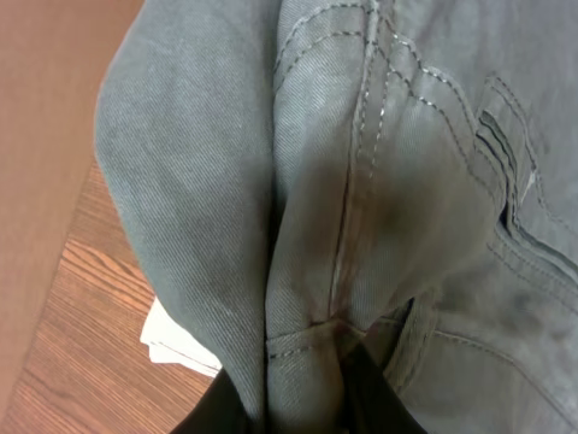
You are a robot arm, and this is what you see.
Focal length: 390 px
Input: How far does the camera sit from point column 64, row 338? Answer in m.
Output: About 0.466 metres.
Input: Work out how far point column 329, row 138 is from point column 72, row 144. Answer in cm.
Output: About 46.0 centimetres.
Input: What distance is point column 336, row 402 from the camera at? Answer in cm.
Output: About 7.2 centimetres.
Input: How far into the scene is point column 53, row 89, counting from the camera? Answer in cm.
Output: About 43.5 centimetres.
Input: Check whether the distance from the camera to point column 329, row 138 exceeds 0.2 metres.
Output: No.
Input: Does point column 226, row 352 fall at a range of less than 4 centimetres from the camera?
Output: No.
